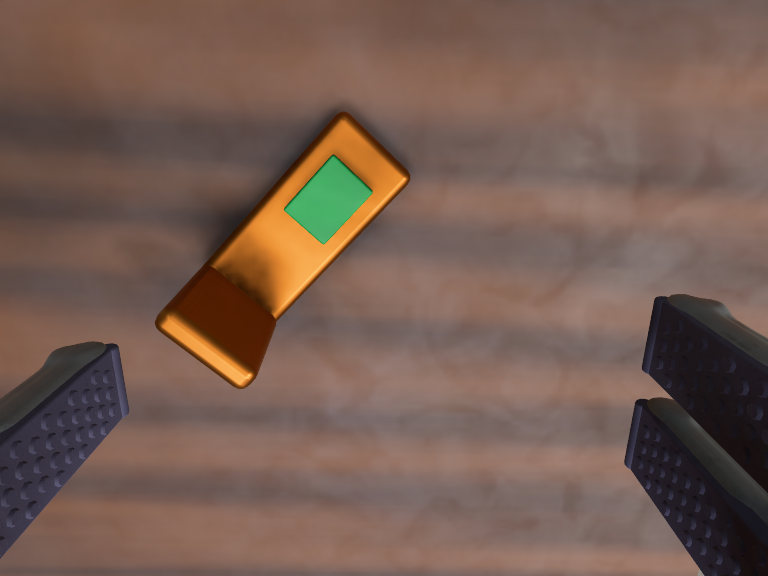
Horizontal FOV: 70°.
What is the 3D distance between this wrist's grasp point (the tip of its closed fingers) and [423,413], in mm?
150

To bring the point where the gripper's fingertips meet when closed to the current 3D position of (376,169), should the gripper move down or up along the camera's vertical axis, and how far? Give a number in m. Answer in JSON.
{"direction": "up", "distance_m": 0.069}

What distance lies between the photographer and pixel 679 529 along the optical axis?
11.1 cm

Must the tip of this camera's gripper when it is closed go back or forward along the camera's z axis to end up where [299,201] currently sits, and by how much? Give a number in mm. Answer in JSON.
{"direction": "forward", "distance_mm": 90}

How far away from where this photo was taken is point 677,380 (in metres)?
0.111

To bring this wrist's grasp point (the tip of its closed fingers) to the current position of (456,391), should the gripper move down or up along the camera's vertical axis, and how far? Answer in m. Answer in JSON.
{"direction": "down", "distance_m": 0.029}

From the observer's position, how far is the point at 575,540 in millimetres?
303

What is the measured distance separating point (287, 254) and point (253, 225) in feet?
0.060

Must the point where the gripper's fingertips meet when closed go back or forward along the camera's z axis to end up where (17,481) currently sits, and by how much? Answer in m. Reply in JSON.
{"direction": "back", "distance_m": 0.036}

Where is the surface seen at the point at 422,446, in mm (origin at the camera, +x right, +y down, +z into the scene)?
(20, 81, 279)

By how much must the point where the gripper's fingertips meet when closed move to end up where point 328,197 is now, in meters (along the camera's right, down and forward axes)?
(-0.022, -0.058, 0.090)

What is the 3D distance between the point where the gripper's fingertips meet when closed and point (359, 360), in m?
0.133

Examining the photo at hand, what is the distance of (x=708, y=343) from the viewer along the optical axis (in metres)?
0.102

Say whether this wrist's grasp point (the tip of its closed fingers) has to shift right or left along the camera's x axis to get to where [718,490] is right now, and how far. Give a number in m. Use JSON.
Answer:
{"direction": "right", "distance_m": 0.062}

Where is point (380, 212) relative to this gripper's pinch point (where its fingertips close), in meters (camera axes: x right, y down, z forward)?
(-0.001, -0.053, 0.099)

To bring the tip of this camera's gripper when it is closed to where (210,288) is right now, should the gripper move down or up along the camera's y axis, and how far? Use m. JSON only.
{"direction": "up", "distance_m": 0.022}

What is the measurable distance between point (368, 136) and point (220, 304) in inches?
3.45

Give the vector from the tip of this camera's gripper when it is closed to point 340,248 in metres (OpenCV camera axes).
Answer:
(-0.018, -0.038, 0.102)

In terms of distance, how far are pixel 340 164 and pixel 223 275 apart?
69 millimetres

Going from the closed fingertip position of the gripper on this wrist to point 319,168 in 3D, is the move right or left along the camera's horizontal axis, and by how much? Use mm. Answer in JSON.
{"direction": "left", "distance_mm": 25}
